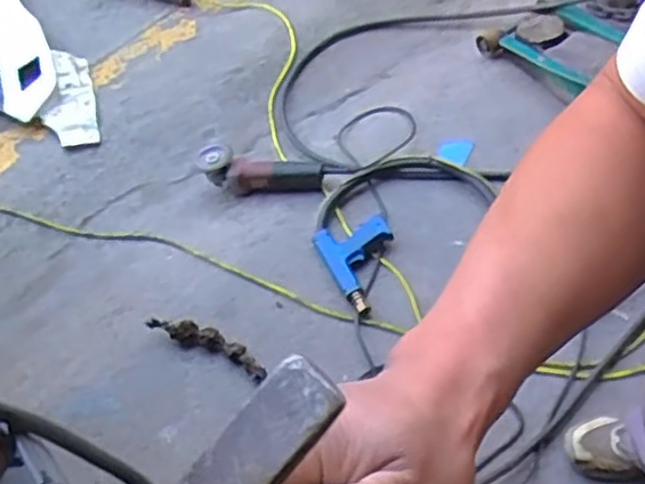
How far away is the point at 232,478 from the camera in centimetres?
19.3

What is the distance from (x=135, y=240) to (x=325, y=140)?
1.563 ft

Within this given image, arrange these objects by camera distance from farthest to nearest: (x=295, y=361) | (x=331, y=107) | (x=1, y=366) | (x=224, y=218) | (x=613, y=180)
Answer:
(x=331, y=107) → (x=224, y=218) → (x=1, y=366) → (x=613, y=180) → (x=295, y=361)

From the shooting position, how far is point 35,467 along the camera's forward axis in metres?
0.44

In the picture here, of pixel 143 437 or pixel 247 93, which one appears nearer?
pixel 143 437

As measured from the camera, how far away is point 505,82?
1.68 m

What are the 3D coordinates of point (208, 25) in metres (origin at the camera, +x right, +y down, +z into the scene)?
(-0.282, -0.536, 1.837)

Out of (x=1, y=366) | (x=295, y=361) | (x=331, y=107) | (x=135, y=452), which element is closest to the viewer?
(x=295, y=361)

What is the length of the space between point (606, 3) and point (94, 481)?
1492 millimetres

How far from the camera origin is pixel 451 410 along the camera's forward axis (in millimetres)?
300

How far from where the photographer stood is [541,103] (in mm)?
1620

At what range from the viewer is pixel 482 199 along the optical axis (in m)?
1.52

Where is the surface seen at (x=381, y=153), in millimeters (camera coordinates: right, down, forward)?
(128, -190, 1577)

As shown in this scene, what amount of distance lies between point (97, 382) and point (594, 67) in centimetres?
122.9

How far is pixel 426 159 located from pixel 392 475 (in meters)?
1.33

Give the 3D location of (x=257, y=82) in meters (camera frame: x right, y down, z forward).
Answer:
(-0.155, -0.381, 1.767)

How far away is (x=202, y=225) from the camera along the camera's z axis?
1.56 m

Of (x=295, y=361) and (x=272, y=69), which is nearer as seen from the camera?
(x=295, y=361)

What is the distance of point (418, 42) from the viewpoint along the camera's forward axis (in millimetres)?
1849

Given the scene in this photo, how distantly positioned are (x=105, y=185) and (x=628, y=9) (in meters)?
1.27

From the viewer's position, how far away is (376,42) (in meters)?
1.83

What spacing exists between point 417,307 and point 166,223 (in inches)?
22.76

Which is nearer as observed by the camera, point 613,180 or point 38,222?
point 613,180
